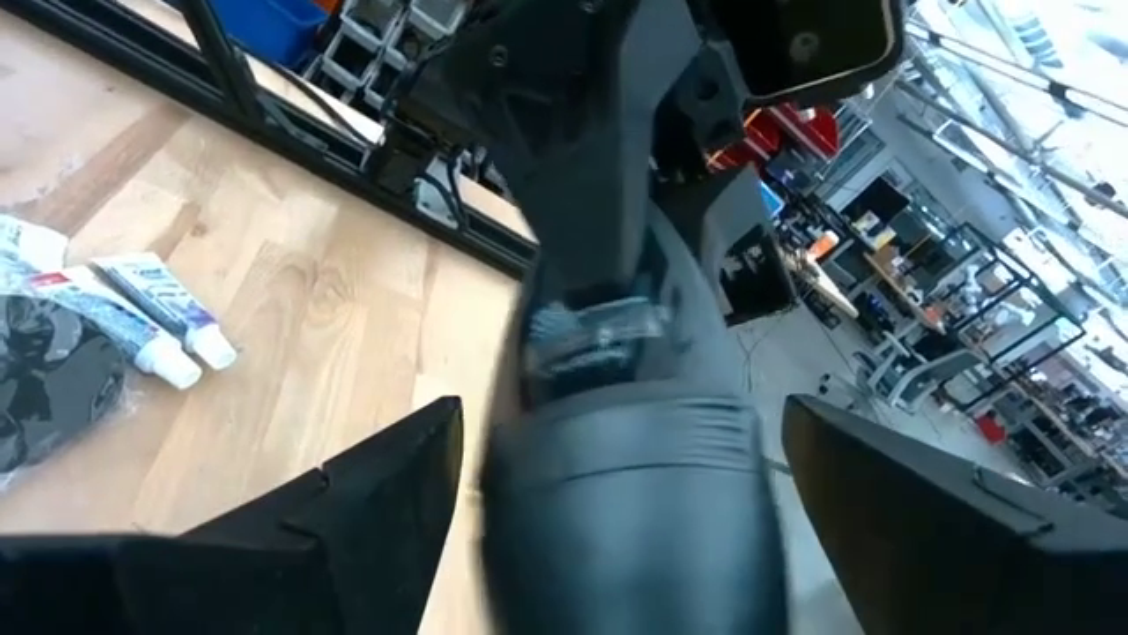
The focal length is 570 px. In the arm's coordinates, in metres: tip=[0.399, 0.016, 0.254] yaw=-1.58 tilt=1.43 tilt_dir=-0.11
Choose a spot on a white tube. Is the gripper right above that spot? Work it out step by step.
White tube: at (134, 272)
Going straight down, the gripper lands at: (622, 417)
Error right in the image ~ -0.178 m
Error up in the image ~ 0.228 m
Image right, in the arm's axes = (cos(yaw), sin(yaw)) = (cos(-1.58), sin(-1.58)) = (-0.009, -1.000)
Image up, in the arm's axes = (-sin(yaw), cos(yaw)) = (1.000, -0.009)
Move = error right * image right + error up * image up = -0.178 * (-0.009, -1.000) + 0.228 * (1.000, -0.009) = (0.230, 0.176) m
Target = tip + move = (0.399, 0.016) + (0.230, 0.176) = (0.629, 0.192) m
Length of the move = sqrt(0.230**2 + 0.176**2) = 0.290 m
Lined up (within 0.02 m)? 0.290 >= 0.02, so no
